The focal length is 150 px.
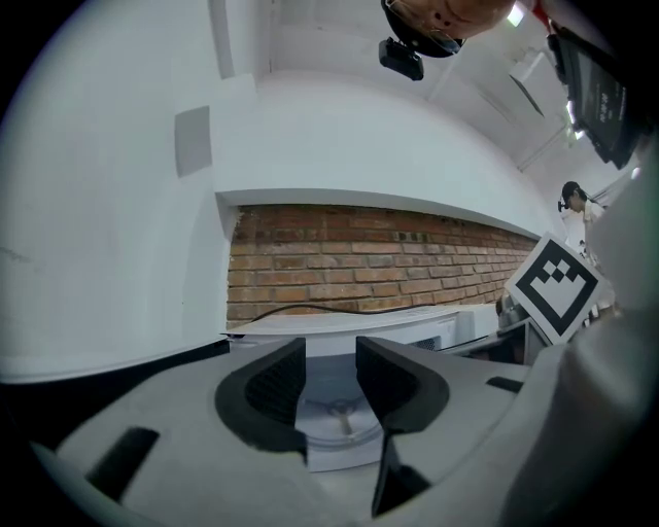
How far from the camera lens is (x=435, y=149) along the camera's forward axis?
1.977 feet

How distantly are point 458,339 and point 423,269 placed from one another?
50.9cm

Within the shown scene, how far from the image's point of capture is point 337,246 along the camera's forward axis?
610mm

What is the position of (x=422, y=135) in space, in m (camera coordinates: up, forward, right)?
(0.671, 0.599, 0.488)

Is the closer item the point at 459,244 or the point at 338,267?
the point at 338,267

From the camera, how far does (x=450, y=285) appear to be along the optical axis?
0.642 meters

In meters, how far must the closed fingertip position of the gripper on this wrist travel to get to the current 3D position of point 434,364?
0.070

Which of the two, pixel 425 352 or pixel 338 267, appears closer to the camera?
pixel 425 352

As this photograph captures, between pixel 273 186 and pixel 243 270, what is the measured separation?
31.6cm

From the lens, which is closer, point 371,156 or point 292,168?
point 292,168

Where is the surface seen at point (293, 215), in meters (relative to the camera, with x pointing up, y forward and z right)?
(0.198, 0.617, -0.145)

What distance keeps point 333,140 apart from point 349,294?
60.2 cm

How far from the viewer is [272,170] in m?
0.470

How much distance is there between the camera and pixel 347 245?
61.7 cm

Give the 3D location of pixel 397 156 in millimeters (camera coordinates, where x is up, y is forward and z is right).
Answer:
(463, 563, 298)

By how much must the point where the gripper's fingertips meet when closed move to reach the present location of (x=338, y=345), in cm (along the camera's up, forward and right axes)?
(-4.7, 6.8, 0.3)

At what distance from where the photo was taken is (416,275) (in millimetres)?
628

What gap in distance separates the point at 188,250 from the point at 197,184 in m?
0.227

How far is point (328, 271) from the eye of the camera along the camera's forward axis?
0.579 m

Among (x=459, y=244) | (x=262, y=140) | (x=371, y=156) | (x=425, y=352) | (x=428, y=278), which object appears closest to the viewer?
(x=425, y=352)

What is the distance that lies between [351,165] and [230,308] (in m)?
0.687

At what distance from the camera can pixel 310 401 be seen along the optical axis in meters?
0.294

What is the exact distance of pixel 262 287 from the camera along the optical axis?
0.527 m

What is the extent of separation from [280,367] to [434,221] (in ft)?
3.031

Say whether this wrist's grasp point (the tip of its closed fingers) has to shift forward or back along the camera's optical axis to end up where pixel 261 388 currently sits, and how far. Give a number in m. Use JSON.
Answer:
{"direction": "back", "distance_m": 0.059}

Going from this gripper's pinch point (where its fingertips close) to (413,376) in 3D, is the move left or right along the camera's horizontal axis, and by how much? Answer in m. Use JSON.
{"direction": "right", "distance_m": 0.024}

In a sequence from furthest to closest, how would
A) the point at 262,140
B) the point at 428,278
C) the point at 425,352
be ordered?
the point at 428,278 → the point at 262,140 → the point at 425,352
